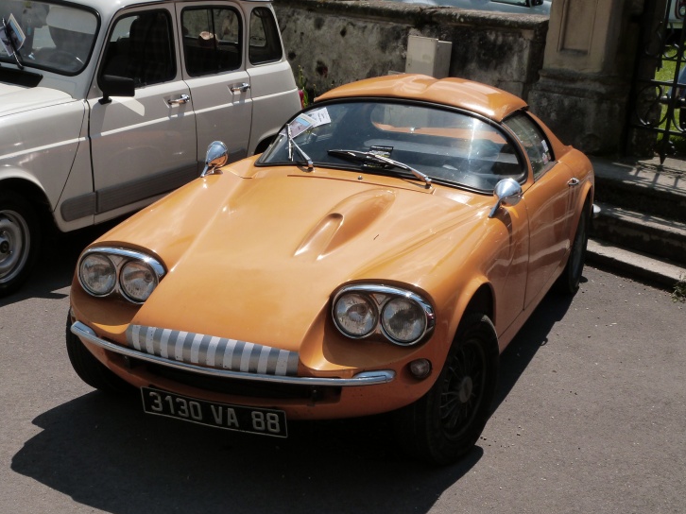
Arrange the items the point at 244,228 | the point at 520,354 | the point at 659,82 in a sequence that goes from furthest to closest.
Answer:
the point at 659,82 > the point at 520,354 > the point at 244,228

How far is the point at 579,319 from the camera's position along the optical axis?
585 centimetres

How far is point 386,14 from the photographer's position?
31.5 feet

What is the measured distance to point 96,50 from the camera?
20.2ft

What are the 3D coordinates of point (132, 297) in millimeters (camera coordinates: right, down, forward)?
(-892, 170, 3927)

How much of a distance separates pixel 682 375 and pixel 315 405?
2.52 meters

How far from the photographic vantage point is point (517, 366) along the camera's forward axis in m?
5.13

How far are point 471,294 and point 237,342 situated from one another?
1001mm

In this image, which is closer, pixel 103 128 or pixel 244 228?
pixel 244 228

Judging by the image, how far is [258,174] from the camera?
4.89 metres

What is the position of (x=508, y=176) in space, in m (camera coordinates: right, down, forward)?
(0.86, -0.42, 4.81)

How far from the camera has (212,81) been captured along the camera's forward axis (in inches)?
277

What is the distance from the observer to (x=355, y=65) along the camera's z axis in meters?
10.1

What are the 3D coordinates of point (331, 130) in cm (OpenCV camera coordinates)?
(-6, -68, 499)

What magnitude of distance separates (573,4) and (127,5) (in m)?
3.81

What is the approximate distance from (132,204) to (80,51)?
3.56ft

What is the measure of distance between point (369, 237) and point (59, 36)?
3348 millimetres

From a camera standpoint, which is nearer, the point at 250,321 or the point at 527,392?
the point at 250,321

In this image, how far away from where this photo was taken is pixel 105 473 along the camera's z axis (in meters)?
3.86

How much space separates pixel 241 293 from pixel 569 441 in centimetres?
174

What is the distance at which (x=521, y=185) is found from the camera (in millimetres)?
4850

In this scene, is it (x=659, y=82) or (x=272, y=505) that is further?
(x=659, y=82)

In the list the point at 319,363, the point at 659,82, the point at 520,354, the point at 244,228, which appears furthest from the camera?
the point at 659,82
